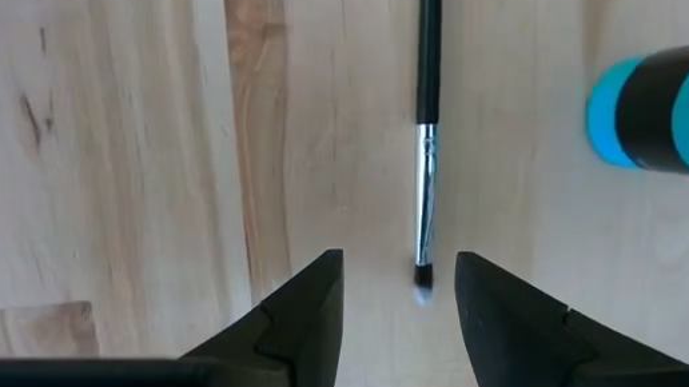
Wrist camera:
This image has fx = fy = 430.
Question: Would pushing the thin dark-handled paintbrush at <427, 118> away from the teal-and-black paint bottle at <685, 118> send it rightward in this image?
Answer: no

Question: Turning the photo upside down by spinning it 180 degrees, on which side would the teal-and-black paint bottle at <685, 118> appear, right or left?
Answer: left

